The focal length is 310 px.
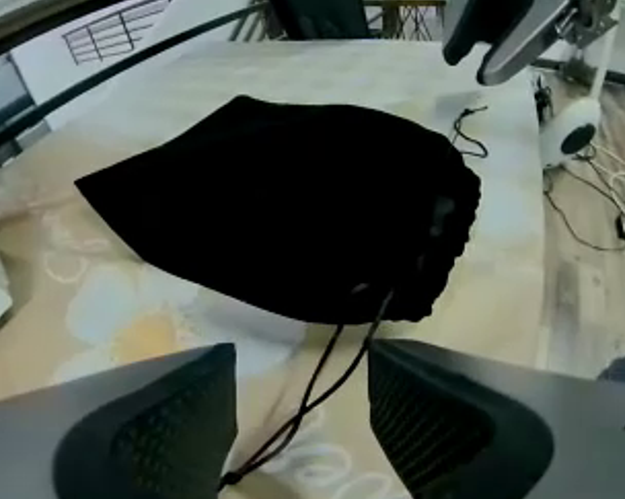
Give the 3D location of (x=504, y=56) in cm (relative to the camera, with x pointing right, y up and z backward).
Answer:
(15.5, 14.6, -19.4)

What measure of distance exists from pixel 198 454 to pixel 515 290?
178 mm

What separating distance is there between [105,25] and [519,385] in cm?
656.8

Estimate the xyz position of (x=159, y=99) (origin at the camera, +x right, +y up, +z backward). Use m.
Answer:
(-0.276, 0.262, -0.476)

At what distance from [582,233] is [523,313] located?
1275 millimetres

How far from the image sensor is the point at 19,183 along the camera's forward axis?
1.189 feet

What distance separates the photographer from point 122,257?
230 millimetres

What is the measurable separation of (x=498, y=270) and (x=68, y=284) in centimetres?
31.8

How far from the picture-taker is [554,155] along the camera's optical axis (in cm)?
113.6

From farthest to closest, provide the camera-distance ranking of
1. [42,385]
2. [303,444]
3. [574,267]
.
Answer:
1. [574,267]
2. [42,385]
3. [303,444]

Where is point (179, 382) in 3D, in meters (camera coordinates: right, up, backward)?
(-0.032, -0.034, -0.072)

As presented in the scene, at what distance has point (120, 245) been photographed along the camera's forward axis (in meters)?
0.239

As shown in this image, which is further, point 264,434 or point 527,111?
point 527,111

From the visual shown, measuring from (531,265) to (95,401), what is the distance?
0.219m

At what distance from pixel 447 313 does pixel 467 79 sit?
0.349 meters

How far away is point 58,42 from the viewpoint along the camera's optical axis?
4353mm

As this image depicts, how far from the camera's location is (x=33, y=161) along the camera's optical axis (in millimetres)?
408

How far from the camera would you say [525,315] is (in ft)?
0.521

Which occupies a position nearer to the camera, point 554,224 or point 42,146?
point 42,146

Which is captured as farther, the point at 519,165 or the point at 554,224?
the point at 554,224

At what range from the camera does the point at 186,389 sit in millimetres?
72

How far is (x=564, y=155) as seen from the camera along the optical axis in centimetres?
112.1

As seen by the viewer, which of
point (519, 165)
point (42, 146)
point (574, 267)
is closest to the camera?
point (519, 165)
